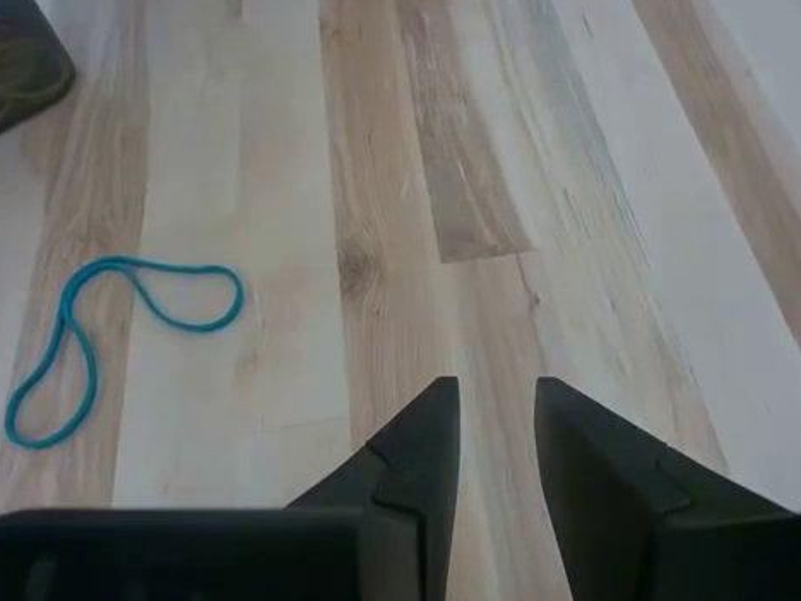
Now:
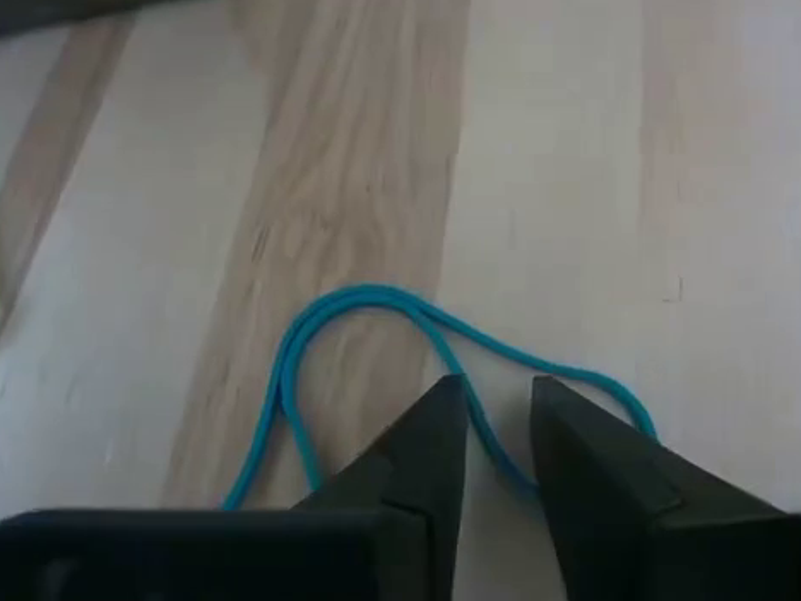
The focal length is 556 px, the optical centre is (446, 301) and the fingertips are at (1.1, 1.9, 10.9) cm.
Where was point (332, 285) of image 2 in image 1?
[86, 262]
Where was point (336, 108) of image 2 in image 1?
[82, 185]
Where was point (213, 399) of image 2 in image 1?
[32, 331]
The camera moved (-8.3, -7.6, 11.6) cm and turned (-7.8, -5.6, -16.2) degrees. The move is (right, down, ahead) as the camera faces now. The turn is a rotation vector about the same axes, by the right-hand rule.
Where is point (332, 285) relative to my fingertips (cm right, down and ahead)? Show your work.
Match in image 1: (86, 262)
Lens distortion: small
Without the rotation = (86, 262) rotated by (7.8, 5.6, 16.2) degrees = (183, 100)
Shift in y = 100 − 285 = -185 px
Pixels from centre = 100 − 301 = -201 px
Depth = (focal length × move down − pixels from centre × move ahead) ÷ shift = (556 × (-7.6) − (-201) × 11.6) ÷ (-185) = (-4225.6 − (-2331.6)) ÷ (-185) = -1894 ÷ (-185) = 10.2 cm
Right of the camera = (x − centre x) × depth ÷ focal length = (332 − 446) × 10.2 ÷ 556 = -2.1 cm
Down from the camera = (y − centre y) × depth ÷ focal length = (285 − 301) × 10.2 ÷ 556 = -0.3 cm
Offset = (right, down, depth) − fingertips = (-2.1, -0.3, 10.2) − (1.1, 1.9, 10.9) = (-3.2, -2.2, -0.7) cm
Between the fingers? no
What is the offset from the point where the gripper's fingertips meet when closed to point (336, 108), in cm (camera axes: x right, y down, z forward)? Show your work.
Match in image 1: (82, 185)
Lens distortion: small
Without the rotation = (82, 185) rotated by (7.8, 5.6, 16.2) degrees = (195, 22)
Shift in x = 195 − 336 = -141 px
Pixels from centre = 195 − 446 = -251 px
Depth = (focal length × move right − pixels from centre × move ahead) ÷ shift = (556 × (-8.3) − (-251) × 11.6) ÷ (-141) = (-4614.8 − (-2911.6)) ÷ (-141) = -1703.2 ÷ (-141) = 12.1 cm
Right of the camera = (x − centre x) × depth ÷ focal length = (336 − 446) × 12.1 ÷ 556 = -2.4 cm
Down from the camera = (y − centre y) × depth ÷ focal length = (108 − 301) × 12.1 ÷ 556 = -4.2 cm
Offset = (right, down, depth) − fingertips = (-2.4, -4.2, 12.1) − (1.1, 1.9, 10.9) = (-3.5, -6.1, 1.2) cm
Between the fingers? no
